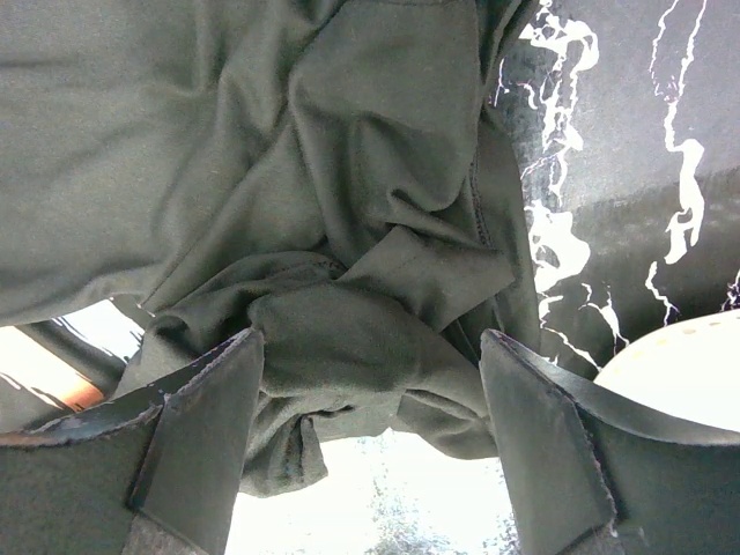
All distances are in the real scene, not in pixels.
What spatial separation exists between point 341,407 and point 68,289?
0.137 m

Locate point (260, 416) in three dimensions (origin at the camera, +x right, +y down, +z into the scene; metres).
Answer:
(-0.042, 0.049, 0.165)

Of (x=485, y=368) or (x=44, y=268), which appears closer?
(x=485, y=368)

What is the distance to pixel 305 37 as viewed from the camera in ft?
0.447

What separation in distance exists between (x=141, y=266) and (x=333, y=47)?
127 millimetres

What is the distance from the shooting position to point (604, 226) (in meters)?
0.188

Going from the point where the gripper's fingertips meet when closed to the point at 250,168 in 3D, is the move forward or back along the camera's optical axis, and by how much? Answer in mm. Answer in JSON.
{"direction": "forward", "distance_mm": 21}

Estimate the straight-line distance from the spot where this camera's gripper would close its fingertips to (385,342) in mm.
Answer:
8

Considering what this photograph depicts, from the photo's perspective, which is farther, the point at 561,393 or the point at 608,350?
the point at 608,350

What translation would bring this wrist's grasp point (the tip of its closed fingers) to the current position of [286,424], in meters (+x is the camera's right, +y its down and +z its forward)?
(-0.033, 0.036, 0.026)

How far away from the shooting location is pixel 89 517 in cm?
6.1

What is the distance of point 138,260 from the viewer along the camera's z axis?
0.641ft

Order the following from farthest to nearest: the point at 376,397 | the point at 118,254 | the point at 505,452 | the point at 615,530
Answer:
the point at 118,254 > the point at 376,397 > the point at 505,452 > the point at 615,530

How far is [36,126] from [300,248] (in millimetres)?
108

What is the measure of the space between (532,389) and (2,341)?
245mm

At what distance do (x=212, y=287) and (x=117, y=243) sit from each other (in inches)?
2.09

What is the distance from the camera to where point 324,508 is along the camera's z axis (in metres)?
0.273

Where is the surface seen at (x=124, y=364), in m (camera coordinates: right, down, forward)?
(-0.124, 0.041, 0.222)

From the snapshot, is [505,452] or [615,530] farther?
[505,452]

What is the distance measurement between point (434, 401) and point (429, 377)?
21mm

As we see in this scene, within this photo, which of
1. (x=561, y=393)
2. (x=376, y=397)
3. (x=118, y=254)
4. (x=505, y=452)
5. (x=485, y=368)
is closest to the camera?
(x=561, y=393)

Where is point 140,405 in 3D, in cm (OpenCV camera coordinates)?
(-4.5, 2.3, 8.6)

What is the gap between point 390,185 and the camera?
150 millimetres

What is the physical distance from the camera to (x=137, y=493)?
0.235ft

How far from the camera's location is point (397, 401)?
187 mm

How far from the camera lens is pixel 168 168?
17.7 centimetres

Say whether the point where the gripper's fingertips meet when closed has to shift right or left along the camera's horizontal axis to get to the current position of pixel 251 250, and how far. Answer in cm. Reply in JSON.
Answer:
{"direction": "left", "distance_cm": 4.8}
